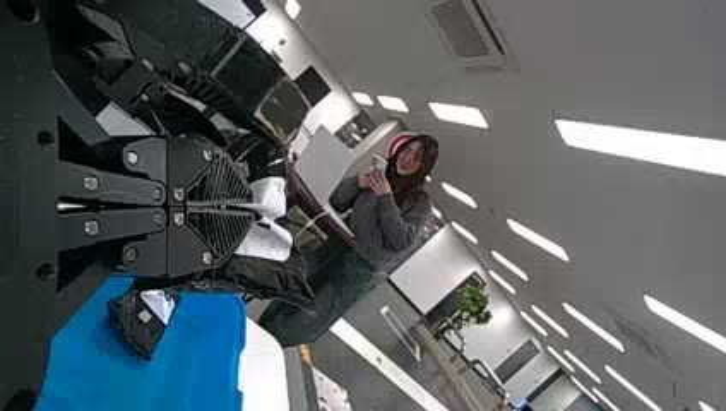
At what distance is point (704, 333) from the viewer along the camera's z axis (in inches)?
131.40

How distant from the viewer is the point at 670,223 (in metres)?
2.769

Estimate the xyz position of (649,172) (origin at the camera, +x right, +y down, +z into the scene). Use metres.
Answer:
(1.982, -0.225, 2.591)

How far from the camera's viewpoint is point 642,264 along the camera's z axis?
342.0cm

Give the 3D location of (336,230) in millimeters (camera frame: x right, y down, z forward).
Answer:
(-133, 110, 1565)

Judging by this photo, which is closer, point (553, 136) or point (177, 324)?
point (177, 324)

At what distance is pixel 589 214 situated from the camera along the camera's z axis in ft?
11.692

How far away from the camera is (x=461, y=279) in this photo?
8047 millimetres

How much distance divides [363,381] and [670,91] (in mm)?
3188

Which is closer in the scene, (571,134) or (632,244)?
(571,134)

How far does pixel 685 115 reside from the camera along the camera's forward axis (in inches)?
79.05

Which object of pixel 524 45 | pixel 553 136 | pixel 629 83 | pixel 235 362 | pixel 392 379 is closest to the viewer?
pixel 235 362

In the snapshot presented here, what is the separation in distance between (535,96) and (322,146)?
2.165 m

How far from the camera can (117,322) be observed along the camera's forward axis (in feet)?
1.495

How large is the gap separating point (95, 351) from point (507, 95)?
11.145ft

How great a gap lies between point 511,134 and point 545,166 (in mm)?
456

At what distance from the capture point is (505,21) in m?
2.617

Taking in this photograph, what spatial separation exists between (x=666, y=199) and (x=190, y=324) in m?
3.186

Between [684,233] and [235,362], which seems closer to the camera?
[235,362]

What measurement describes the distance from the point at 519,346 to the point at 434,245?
2809mm

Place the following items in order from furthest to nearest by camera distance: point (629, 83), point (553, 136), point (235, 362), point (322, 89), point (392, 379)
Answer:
point (322, 89)
point (392, 379)
point (553, 136)
point (629, 83)
point (235, 362)

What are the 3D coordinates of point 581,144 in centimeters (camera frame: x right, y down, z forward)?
(164.2, -45.8, 284.5)

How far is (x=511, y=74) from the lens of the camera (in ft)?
9.884
